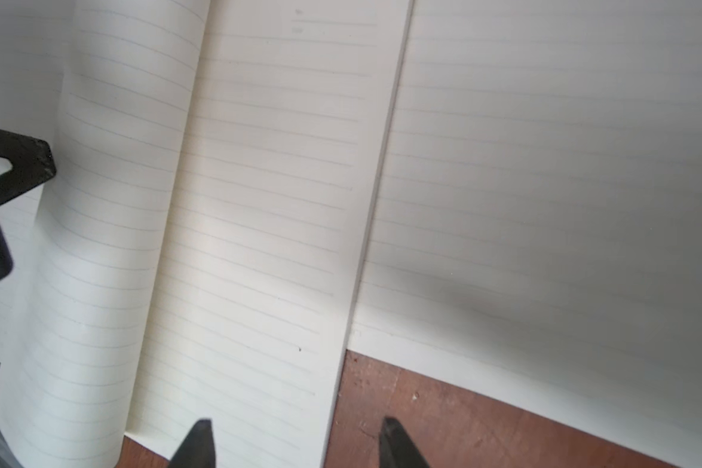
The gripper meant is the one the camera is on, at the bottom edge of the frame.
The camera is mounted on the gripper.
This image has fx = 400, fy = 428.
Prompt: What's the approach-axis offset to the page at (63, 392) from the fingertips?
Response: 0.054 metres

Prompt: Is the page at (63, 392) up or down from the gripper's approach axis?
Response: down

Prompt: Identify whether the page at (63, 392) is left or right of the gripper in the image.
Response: left

